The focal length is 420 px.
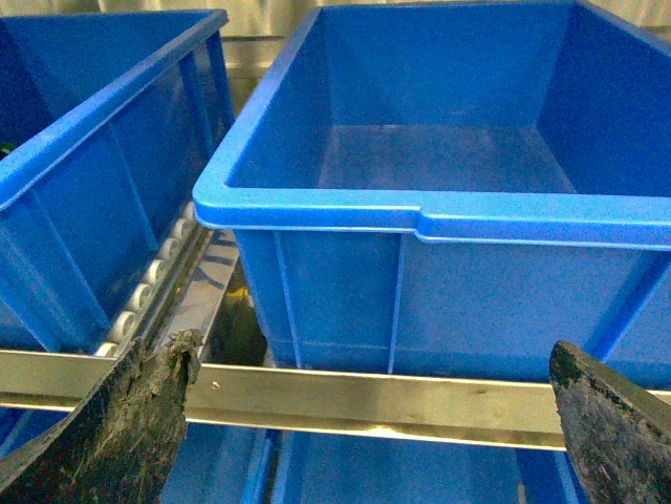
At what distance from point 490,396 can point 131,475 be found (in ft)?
0.814

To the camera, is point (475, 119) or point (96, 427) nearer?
point (96, 427)

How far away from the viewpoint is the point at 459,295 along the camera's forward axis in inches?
9.30

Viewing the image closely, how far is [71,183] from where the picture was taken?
0.974 ft

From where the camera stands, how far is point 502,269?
21.8cm

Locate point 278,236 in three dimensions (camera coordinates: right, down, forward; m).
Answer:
(-0.030, -0.011, 0.217)

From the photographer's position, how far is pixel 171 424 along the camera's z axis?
3.46 inches

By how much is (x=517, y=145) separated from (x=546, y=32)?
0.147 metres

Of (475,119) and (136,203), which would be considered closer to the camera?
(136,203)

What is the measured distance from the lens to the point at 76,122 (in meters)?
0.288

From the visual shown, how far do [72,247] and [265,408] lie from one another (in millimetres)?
188

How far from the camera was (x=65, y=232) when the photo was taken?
29.7 centimetres

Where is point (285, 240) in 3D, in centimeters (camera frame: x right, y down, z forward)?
(-2.6, -0.8, 22.0)

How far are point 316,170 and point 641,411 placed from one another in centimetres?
48.6

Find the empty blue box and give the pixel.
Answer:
(315, 205)

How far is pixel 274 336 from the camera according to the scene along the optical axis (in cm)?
29.3

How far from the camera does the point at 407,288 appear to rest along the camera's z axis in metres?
0.237

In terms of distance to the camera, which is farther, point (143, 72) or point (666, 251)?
point (143, 72)
